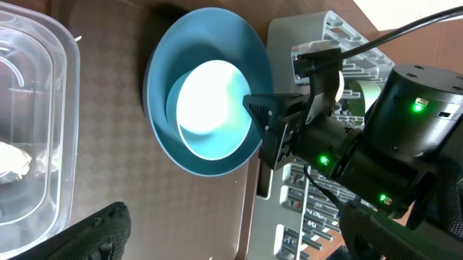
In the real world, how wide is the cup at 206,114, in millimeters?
roughly 120 millimeters
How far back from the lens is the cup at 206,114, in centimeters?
About 32.3 centimeters from the camera.
